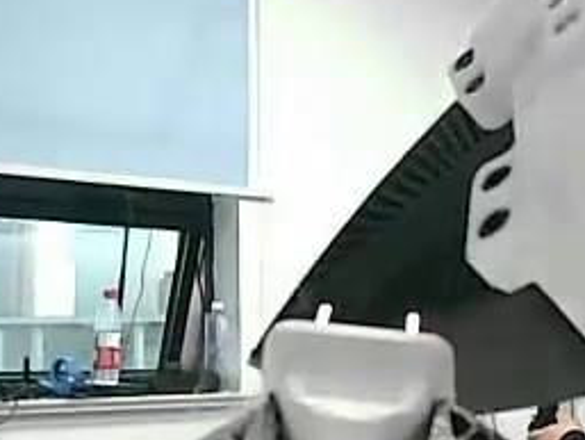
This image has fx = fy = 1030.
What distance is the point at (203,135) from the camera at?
The depth is 246.8 cm.
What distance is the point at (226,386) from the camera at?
The depth is 249.0 cm.
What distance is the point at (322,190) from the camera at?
The depth is 267.4 cm.
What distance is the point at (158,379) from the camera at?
The depth is 244.5 cm.
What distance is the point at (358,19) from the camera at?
The depth is 281.2 cm.
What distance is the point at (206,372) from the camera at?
The depth is 249.9 cm.
